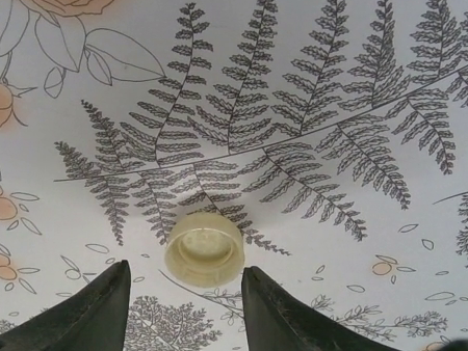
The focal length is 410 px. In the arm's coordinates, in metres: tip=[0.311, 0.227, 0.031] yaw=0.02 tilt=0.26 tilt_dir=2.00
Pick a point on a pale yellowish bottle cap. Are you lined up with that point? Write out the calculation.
Pale yellowish bottle cap: pixel (205, 248)
Where the gripper would land: (189, 242)
Gap right in the picture ≈ 0.006 m
Gap up in the picture ≈ -0.003 m
Picture right, in the arm's axes = (cos(yaw), sin(yaw)) = (cos(0.02), sin(0.02)) = (1.000, 0.020)
Picture up, in the arm's axes = (-sin(yaw), cos(yaw)) = (-0.020, 1.000)
Move = gap right × picture right + gap up × picture up = 0.006 × (1.000, 0.020) + (-0.003) × (-0.020, 1.000) = (0.006, -0.003) m
Goal = tip + move = (0.311, 0.227) + (0.006, -0.003) = (0.317, 0.224) m
Distance to move = √(0.006² + (-0.003)²) = 0.007 m
Lined up (within 0.02 m)? 0.007 < 0.02, so yes
